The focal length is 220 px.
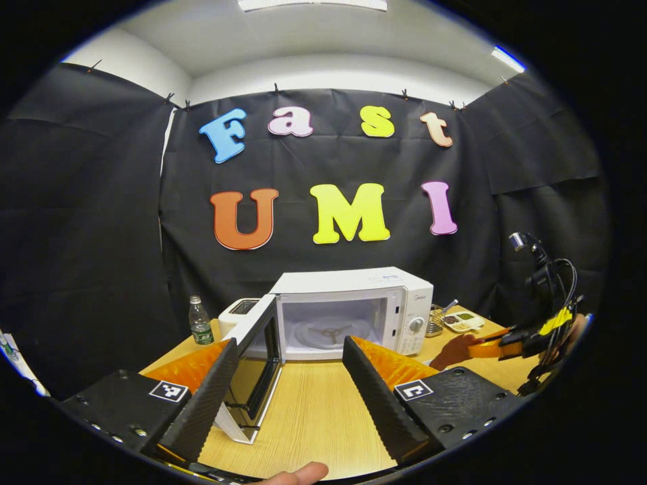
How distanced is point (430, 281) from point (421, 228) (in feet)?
0.931

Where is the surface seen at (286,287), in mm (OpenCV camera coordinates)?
(-91, 128, 517)

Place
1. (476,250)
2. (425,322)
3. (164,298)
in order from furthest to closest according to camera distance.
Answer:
(476,250), (164,298), (425,322)

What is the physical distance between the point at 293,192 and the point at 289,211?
102 mm

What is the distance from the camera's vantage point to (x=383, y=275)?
1.973 ft

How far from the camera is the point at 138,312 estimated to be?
59.2 centimetres

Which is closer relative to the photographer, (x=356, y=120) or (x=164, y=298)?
(x=164, y=298)

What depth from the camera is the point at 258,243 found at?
875 mm

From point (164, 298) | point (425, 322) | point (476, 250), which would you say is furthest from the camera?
point (476, 250)

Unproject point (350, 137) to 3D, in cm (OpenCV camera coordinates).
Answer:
(14.9, -57.5, 93.3)

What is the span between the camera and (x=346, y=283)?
53.7 cm

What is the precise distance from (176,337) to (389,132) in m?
1.566

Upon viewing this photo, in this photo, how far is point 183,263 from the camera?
81.6 cm

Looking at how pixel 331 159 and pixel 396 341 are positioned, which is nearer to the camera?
pixel 396 341

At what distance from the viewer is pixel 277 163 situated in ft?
2.990

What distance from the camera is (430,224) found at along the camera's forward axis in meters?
0.917

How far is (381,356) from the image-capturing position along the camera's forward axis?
113 mm

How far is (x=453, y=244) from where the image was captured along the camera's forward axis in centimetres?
93.4

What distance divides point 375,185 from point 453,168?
1.555 ft

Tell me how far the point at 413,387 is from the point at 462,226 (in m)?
1.104

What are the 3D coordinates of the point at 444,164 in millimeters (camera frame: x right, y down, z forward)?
(648, -455, 937)

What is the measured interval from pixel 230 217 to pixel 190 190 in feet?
0.853

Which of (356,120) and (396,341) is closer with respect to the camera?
(396,341)
